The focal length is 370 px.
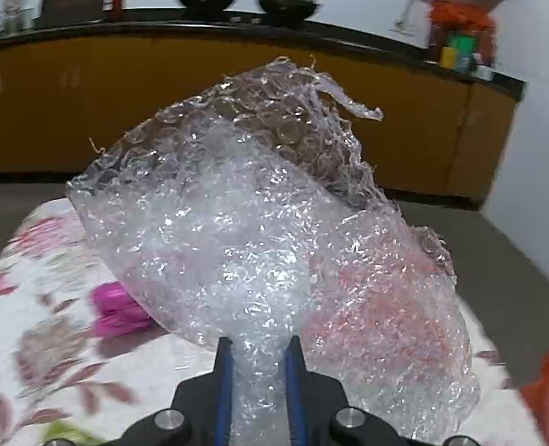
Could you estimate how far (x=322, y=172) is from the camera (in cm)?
15.1

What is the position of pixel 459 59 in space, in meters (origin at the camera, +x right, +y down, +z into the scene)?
(1.095, -0.993, 1.841)

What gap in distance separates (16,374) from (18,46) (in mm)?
1687

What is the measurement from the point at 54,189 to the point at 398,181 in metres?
1.752

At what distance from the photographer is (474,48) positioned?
6.035 feet

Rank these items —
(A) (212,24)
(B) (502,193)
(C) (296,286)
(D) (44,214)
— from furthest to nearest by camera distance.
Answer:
1. (B) (502,193)
2. (A) (212,24)
3. (D) (44,214)
4. (C) (296,286)

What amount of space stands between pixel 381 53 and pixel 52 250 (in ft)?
5.316

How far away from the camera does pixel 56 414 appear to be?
209 mm

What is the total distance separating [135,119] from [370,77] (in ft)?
3.576

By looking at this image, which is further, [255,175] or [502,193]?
[502,193]

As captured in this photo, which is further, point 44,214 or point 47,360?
point 44,214

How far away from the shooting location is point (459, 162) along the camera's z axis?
1880 mm

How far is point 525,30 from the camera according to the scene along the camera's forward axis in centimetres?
157.7

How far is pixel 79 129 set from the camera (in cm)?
150.9

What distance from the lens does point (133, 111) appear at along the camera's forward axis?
1521 millimetres

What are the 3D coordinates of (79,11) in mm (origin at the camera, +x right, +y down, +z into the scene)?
(-1068, -1232, 1622)

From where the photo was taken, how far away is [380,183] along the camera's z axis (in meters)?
1.894
